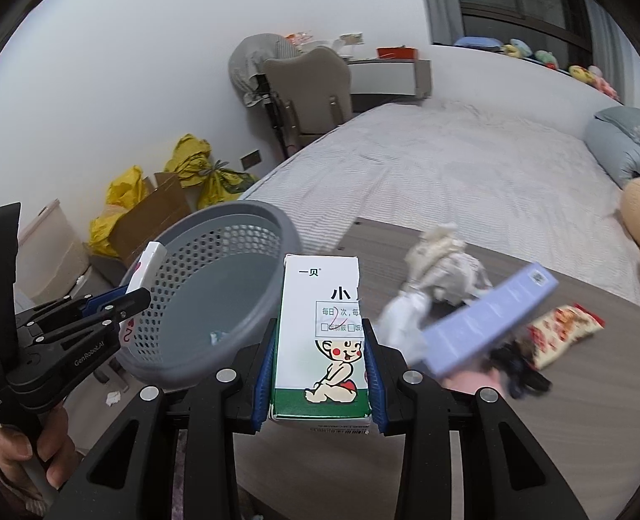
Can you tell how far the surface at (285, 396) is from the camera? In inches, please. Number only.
3.2
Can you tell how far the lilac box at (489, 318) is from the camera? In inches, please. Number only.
6.0
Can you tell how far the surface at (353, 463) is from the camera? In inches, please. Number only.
5.4
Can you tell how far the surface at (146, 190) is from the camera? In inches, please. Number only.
33.0
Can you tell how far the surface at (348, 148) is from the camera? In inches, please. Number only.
29.5
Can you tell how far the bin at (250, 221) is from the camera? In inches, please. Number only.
14.0
